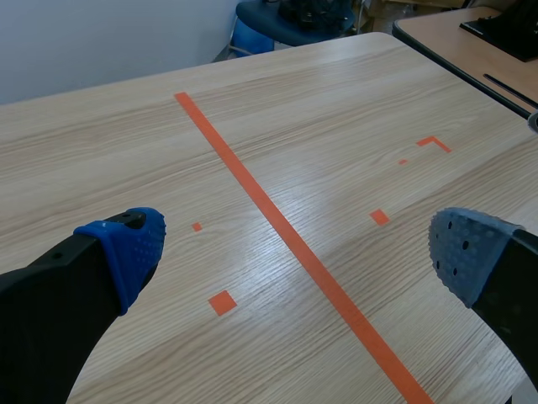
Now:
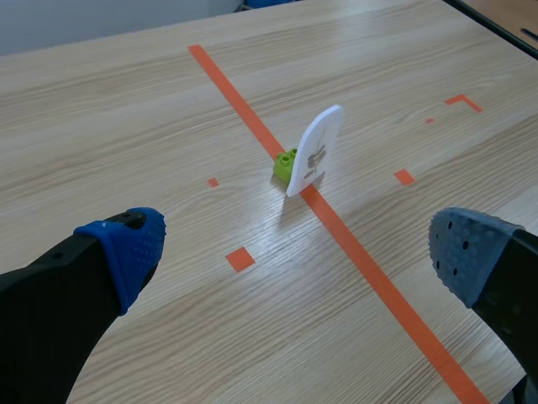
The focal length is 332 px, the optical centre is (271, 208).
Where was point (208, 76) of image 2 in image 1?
[193, 122]
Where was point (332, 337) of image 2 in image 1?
[311, 379]
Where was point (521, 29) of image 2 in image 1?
[484, 75]
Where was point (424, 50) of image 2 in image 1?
[396, 94]
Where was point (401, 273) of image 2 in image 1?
[377, 313]
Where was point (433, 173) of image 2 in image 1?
[407, 213]
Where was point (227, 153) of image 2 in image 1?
[210, 197]
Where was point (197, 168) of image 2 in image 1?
[182, 213]
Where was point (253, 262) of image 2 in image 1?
[235, 305]
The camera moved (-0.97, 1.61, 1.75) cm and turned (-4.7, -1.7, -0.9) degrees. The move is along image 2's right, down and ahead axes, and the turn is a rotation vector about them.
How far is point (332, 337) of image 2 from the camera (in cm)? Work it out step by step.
In image 1: (311, 379)
Lens distortion: small
Corrected for the turn = (311, 379) rotated by (4.7, 1.7, 0.9) degrees = (317, 347)
Shift in x = 317 − 332 = -15 px
Pixels from centre = 317 − 271 = 46 px
Depth = (focal length × move right − pixels from centre × move ahead) ÷ shift = (332 × (-0.97) − 46 × 1.75) ÷ (-15) = (-322.04 − 80.5) ÷ (-15) = -402.54 ÷ (-15) = 26.8 cm
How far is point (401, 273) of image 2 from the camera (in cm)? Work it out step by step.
In image 1: (377, 313)
Lens distortion: small
Corrected for the turn = (377, 313) rotated by (4.7, 1.7, 0.9) degrees = (384, 286)
Shift in x = 384 − 401 = -17 px
Pixels from centre = 384 − 271 = 113 px
Depth = (focal length × move right − pixels from centre × move ahead) ÷ shift = (332 × (-0.97) − 113 × 1.75) ÷ (-17) = (-322.04 − 197.75) ÷ (-17) = -519.79 ÷ (-17) = 30.6 cm
